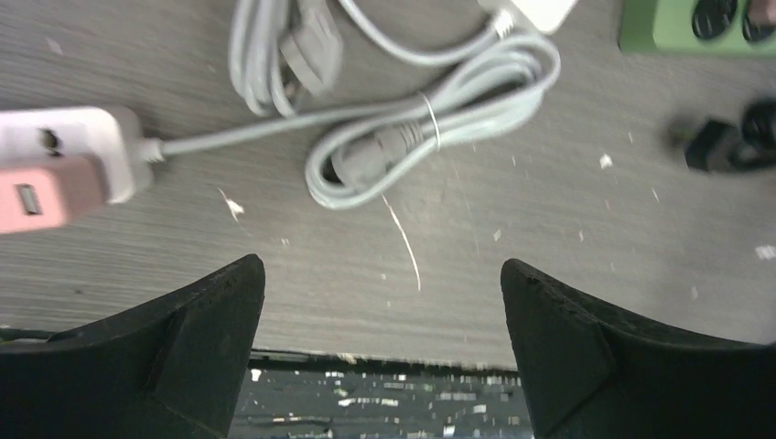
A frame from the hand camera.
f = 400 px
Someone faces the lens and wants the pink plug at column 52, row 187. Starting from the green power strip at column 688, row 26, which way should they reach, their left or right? right
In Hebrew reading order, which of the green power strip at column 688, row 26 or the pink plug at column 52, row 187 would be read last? the pink plug
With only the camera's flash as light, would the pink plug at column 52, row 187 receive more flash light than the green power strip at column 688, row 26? yes
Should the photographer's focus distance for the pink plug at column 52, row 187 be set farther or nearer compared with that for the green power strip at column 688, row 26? nearer
